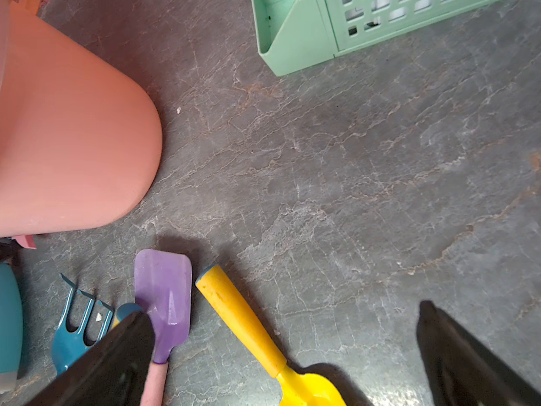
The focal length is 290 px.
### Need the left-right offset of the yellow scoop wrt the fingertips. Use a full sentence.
In the left-right direction, the yellow scoop is displaced from the claw by 2 cm to the right.

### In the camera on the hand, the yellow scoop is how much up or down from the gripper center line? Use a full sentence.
In the gripper's frame, the yellow scoop sits relative to its pointing line, up or down, at 18 cm down.

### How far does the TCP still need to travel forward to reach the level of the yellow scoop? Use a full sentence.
Along the tool axis, the yellow scoop sits beyond the tool tip by 7 cm.

